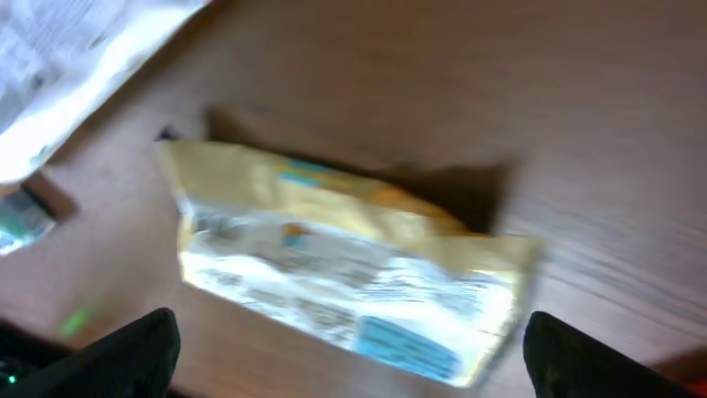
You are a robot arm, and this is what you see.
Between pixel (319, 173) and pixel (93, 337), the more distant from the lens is pixel (93, 337).
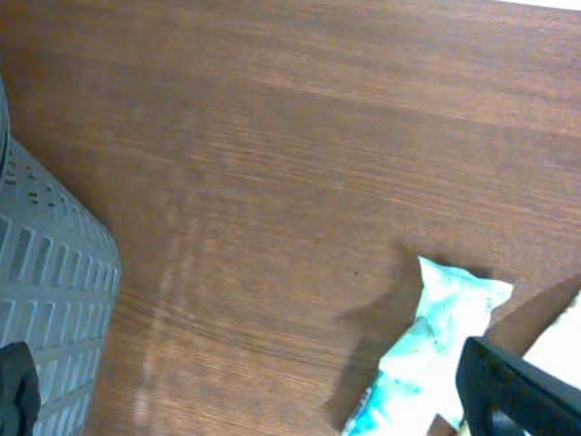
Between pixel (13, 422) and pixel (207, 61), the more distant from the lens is pixel (207, 61).
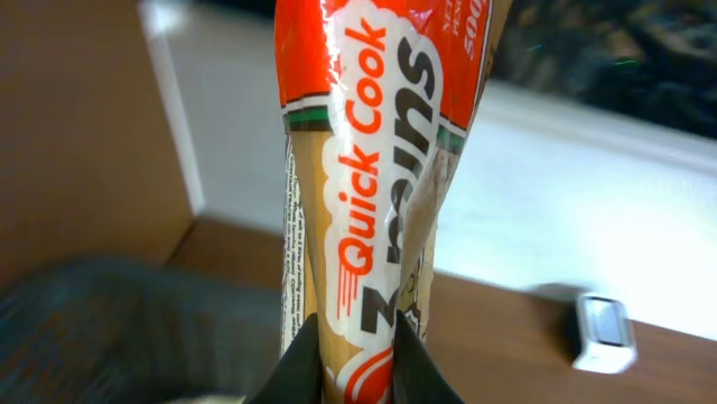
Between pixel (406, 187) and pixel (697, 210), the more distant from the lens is pixel (697, 210).
